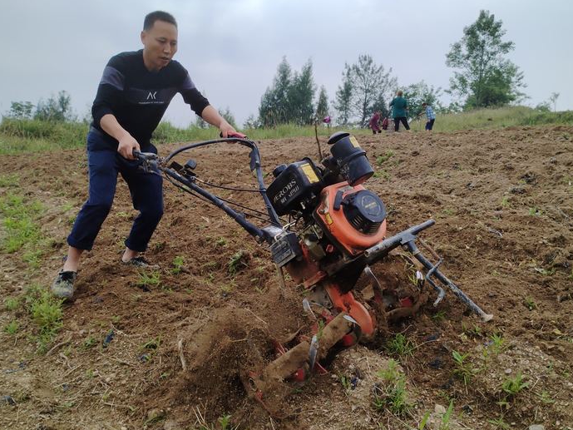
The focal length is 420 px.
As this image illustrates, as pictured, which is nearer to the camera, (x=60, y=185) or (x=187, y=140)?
(x=60, y=185)

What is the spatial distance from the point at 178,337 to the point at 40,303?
1302 mm

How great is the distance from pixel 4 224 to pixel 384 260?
460cm

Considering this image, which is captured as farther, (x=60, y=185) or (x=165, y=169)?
(x=60, y=185)

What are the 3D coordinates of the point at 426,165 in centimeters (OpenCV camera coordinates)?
(199, -71, 590)

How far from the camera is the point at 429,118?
12.8m

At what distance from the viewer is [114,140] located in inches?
130

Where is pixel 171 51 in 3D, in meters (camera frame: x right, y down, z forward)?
(-0.86, -1.22, 3.19)

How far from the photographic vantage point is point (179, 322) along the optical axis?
2955mm

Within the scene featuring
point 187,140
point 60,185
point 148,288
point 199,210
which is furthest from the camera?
point 187,140

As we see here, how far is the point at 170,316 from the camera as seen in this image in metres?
3.03

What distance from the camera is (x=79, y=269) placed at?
3.78 m

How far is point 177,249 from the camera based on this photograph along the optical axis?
422 centimetres

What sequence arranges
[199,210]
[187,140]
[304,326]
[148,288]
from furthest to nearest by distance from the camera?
1. [187,140]
2. [199,210]
3. [148,288]
4. [304,326]

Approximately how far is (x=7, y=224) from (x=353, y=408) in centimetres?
482

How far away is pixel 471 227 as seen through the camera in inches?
146

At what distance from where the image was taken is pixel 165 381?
2.42 m

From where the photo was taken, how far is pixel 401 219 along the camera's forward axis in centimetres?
417

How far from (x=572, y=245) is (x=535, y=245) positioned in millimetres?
259

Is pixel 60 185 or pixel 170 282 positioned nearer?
pixel 170 282

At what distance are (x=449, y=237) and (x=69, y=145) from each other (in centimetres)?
985

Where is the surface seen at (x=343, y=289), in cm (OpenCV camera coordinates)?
(34, 44, 245)

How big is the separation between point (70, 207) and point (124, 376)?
360 cm
